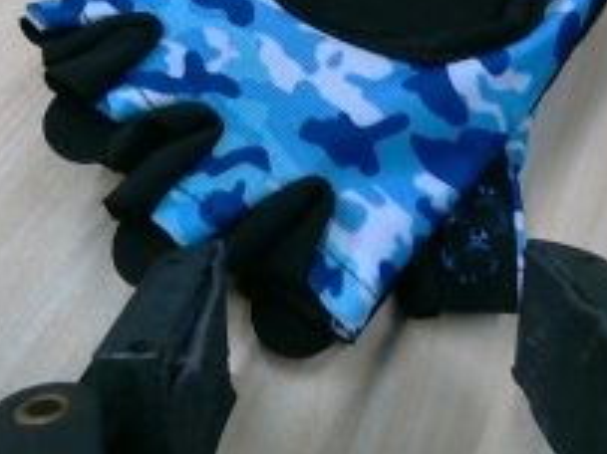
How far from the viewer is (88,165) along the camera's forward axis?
0.461 feet

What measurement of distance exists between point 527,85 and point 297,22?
45mm

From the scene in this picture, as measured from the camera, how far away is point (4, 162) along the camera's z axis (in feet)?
0.463

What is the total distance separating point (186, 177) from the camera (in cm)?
12.0

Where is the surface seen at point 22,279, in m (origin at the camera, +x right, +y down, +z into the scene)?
(-0.055, 0.010, 0.128)

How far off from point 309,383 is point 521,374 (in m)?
0.037

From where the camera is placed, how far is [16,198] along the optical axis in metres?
0.137

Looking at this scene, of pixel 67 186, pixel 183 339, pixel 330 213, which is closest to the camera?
pixel 183 339

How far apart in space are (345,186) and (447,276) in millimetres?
25

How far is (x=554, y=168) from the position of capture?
0.459 feet

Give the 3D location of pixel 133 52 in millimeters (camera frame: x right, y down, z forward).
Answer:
(-33, -34, 126)

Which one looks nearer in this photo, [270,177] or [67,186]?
[270,177]

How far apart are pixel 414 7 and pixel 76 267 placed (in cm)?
8.7

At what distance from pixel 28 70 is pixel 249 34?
0.060 meters

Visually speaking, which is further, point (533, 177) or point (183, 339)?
point (533, 177)

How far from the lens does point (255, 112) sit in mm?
121

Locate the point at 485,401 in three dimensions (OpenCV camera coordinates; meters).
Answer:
(0.033, 0.032, 0.116)

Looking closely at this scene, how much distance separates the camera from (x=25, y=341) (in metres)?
0.122

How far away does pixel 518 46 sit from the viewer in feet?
0.385

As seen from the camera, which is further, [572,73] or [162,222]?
[572,73]

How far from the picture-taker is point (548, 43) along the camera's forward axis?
0.389 feet

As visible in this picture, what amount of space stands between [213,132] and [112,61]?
2.5 cm

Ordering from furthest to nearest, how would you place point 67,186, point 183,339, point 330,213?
1. point 67,186
2. point 330,213
3. point 183,339
